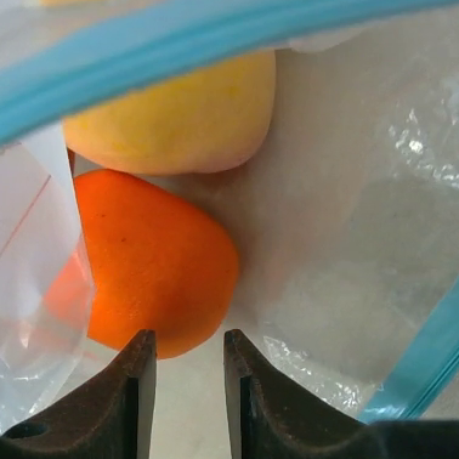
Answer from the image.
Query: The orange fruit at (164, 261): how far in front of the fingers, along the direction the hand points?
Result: Approx. 2.6 centimetres
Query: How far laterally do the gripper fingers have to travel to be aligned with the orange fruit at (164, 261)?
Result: Left: 0.8 centimetres
